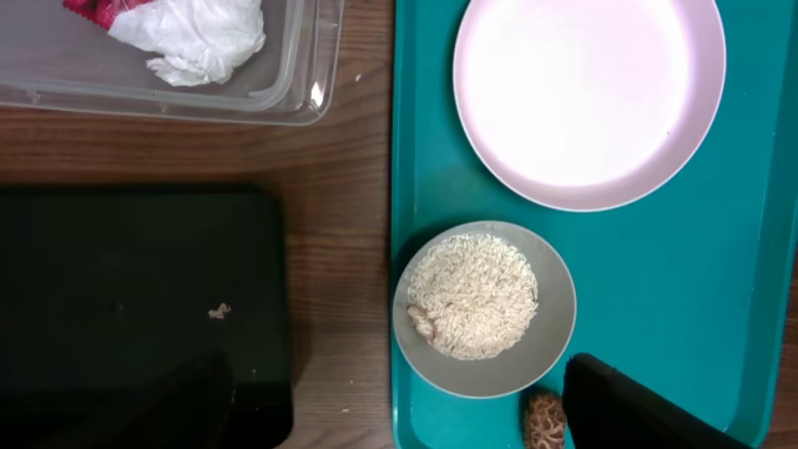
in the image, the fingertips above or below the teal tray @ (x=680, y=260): Below.
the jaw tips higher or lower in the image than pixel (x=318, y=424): Higher.
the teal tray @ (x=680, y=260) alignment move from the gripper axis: Right 9 inches, down 4 inches.
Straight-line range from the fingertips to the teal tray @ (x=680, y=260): 12 inches.
